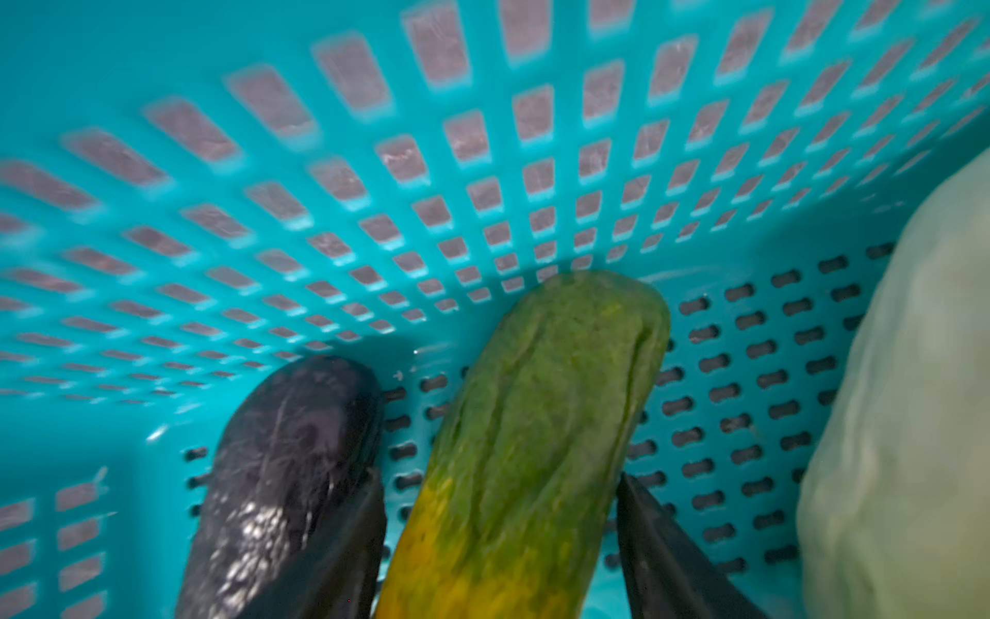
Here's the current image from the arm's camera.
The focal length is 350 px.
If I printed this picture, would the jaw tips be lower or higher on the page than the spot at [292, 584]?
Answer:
Higher
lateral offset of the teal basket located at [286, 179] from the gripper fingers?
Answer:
Left: 3.1 cm
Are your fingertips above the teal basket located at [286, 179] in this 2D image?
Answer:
No
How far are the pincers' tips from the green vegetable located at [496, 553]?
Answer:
About 2.4 cm
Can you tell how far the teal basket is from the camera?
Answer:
About 5.1 cm
